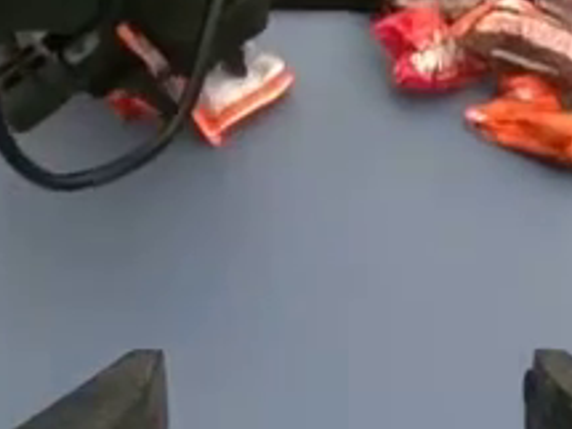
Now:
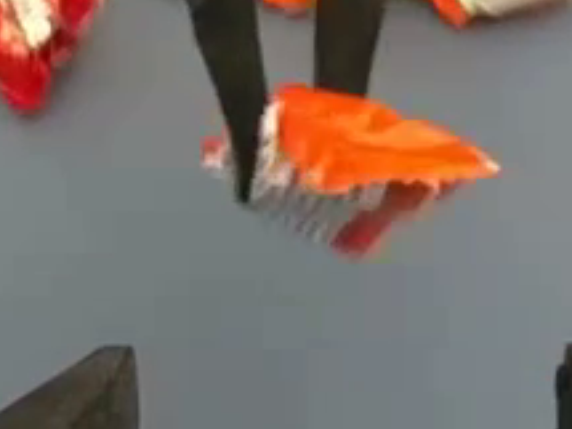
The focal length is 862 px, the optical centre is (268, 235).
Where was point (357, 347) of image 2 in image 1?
[67, 354]
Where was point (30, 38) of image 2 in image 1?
out of view
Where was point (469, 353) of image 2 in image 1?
[153, 339]
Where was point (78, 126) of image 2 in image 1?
out of view
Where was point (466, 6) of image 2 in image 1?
hidden
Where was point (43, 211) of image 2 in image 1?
out of view
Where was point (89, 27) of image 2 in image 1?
out of view
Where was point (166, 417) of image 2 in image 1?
out of view
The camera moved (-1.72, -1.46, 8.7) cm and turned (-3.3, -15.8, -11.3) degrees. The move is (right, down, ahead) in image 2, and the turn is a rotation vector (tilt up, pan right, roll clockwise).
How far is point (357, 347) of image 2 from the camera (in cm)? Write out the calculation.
Match in image 1: (67, 354)
Lens distortion: small
Corrected for the turn = (67, 354) rotated by (3.3, 15.8, 11.3) degrees = (293, 284)
Parallax in x = 293 - 357 = -64 px
Pixels from centre = 293 - 268 = 25 px
Depth = (focal length × move right - pixels from centre × move ahead) / parallax = (862 × (-1.72) - 25 × 8.7) / (-64) = (-1482.64 - 217.5) / (-64) = -1700.14 / (-64) = 26.6 cm
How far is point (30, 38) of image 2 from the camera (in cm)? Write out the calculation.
Match in image 1: out of view, so can't triangulate
Estimated depth ≈ 32.1 cm
